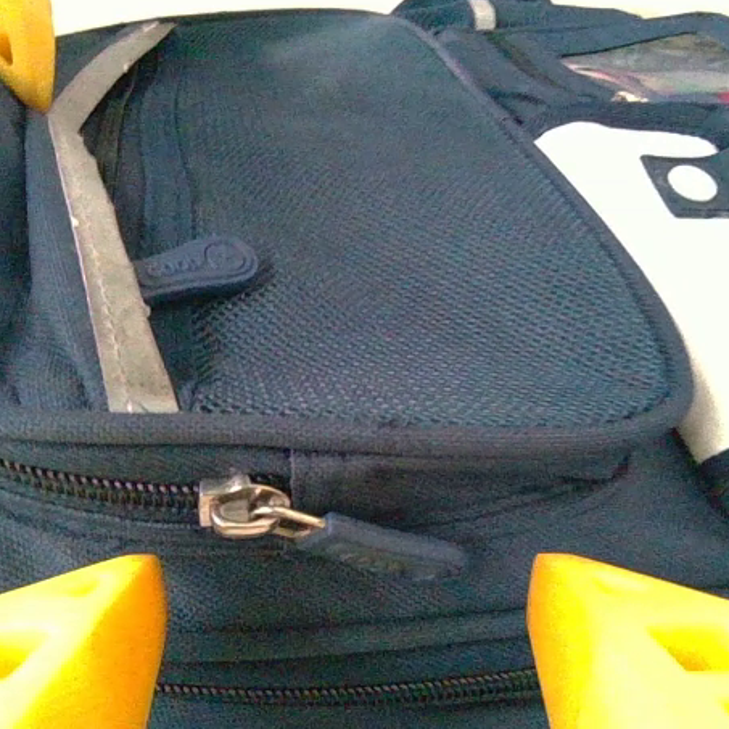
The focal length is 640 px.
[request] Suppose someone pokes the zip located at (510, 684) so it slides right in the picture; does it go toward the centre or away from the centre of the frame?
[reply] away from the centre
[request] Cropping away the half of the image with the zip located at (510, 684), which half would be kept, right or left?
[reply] left
